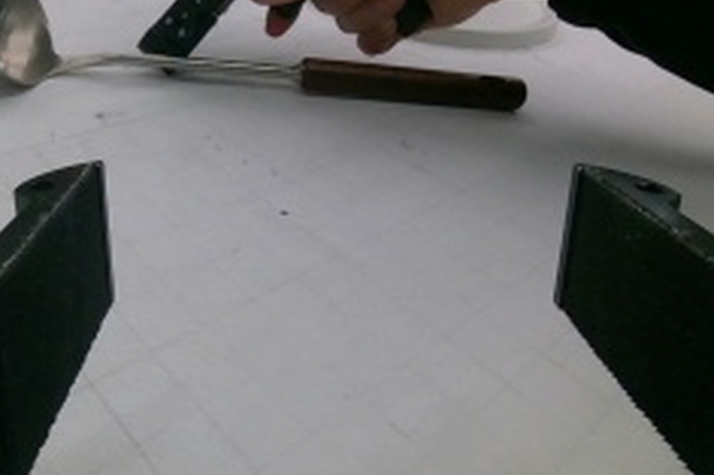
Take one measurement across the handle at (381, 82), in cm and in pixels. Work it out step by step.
Real span: about 12.7 cm
Opposite edges: (300, 75), (526, 95)
Span in the image = sqrt((526 - 300)^2 + (95 - 75)^2) = 227 px
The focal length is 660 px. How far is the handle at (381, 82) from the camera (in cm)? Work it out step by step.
Depth = focal length * real span / span in the image = 660 * 12.7 / 227 = 36.9 cm
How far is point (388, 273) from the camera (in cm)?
23.7
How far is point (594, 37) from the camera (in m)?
0.507
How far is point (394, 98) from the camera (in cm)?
35.9
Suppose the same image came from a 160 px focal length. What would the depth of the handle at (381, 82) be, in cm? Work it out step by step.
Depth = focal length * real span / span in the image = 160 * 12.7 / 227 = 9.0 cm
